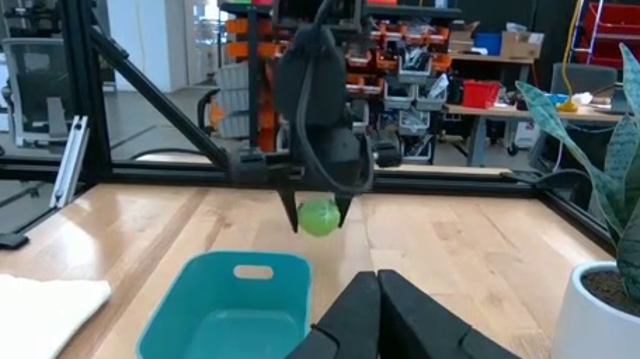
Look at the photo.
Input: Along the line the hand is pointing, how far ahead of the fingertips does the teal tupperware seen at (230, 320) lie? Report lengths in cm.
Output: 23.0 cm
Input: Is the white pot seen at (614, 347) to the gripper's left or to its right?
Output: Right
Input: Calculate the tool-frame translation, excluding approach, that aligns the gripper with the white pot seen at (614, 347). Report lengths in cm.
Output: 18.3 cm to the right, 14.4 cm down
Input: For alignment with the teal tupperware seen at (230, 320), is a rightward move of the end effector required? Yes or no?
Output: No
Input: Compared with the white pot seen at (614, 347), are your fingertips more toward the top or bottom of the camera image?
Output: Top
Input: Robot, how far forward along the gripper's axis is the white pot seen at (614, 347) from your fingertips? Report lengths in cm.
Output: 16.5 cm
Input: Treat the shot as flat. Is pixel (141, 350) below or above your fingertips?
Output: Below
